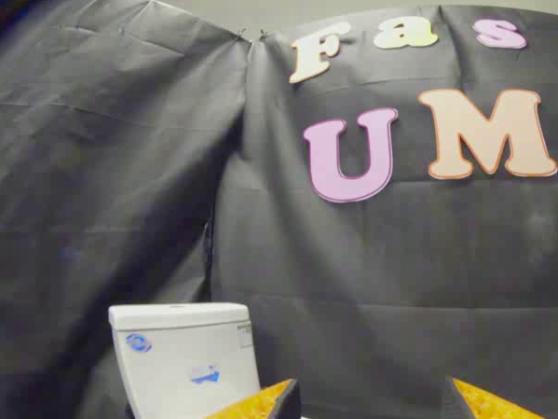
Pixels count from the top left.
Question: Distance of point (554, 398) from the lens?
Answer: It's 14.6 inches away.

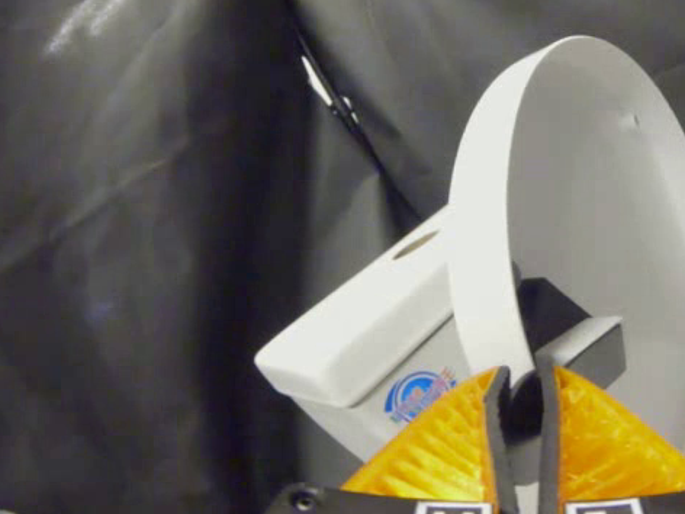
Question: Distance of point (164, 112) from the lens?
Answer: It's 21.3 inches away.

